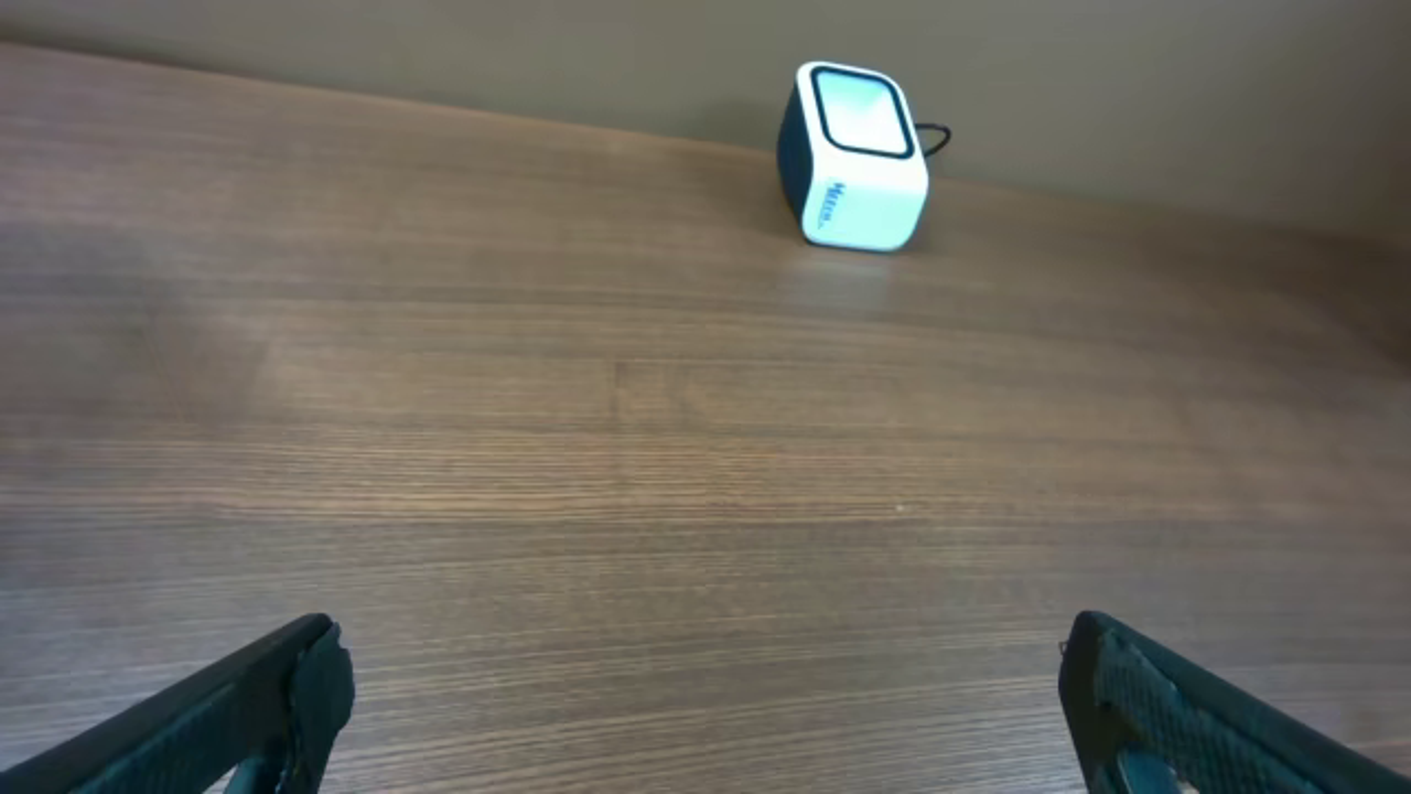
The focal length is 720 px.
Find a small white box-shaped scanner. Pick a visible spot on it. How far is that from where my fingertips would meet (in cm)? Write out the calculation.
Where the fingertips would meet: at (701, 652), depth ≈ 9.5 cm
Small white box-shaped scanner: at (854, 175), depth ≈ 48.0 cm
Ahead = object depth - fingertip depth = 48.0 - 9.5 = 38.5 cm
Right of the fingertips ≈ 9.9 cm
Down from the fingertips ≈ -18.4 cm
Distance = √(ahead² + right² + down²) = √(38.5² + 9.9² + (-18.4)²) = 43.8 cm
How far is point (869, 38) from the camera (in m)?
0.571
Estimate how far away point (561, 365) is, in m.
0.364
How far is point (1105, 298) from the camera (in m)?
0.554
